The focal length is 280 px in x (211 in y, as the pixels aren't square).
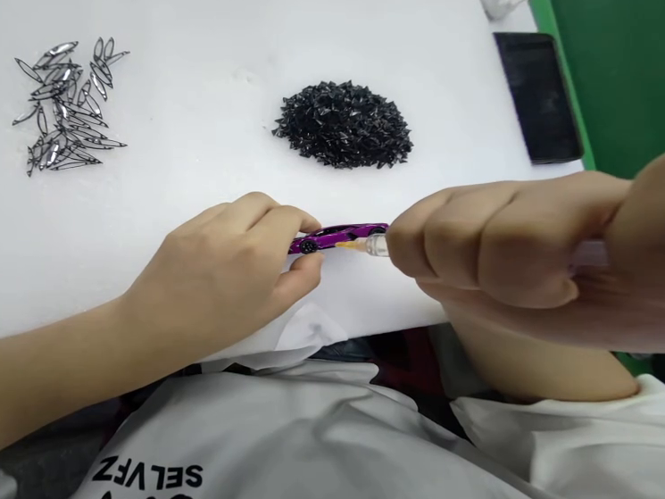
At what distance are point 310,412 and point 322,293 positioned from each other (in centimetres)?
17.1

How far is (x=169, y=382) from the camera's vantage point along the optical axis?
0.211m

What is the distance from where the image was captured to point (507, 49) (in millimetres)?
308

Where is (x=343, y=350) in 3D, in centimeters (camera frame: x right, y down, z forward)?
(0.9, 16.3, 37.9)

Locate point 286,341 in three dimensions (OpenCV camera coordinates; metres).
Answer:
(-0.030, 0.079, 0.188)

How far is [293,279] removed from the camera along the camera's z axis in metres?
0.146

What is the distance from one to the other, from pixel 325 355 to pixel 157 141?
0.343 metres

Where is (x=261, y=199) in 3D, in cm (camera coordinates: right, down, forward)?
(-3.4, -3.4, 13.9)

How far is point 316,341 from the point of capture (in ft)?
0.643

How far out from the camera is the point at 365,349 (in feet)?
1.346

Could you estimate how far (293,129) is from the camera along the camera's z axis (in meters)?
0.197

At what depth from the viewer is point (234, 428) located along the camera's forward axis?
0.206 meters

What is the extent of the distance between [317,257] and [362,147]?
0.117 metres

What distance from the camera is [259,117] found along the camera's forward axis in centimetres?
18.9

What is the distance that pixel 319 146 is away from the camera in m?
0.203
